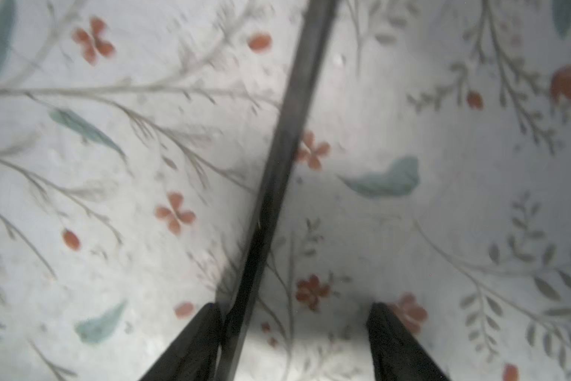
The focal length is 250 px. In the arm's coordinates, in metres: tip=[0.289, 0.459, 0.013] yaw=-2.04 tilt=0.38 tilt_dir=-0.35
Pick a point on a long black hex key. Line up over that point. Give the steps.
Long black hex key: at (292, 119)
Spot straight below the gripper: (294, 313)
Gap right in the image: about 0.000 m
Gap up in the image: about 0.069 m
Image right, in the arm's axes = (cos(yaw), sin(yaw)) = (cos(-2.04), sin(-2.04)) = (-0.452, -0.892)
Image up, in the arm's axes = (-sin(yaw), cos(yaw)) = (0.892, -0.452)
Move = gap right * image right + gap up * image up = 0.000 * (-0.452, -0.892) + 0.069 * (0.892, -0.452) = (0.062, -0.031) m
Target = tip + move = (0.289, 0.459) + (0.062, -0.031) = (0.351, 0.428) m
Length of the move = sqrt(0.062^2 + (-0.031)^2) = 0.069 m
Lined up to begin with (within 0.02 m)? 0.069 >= 0.02, so no
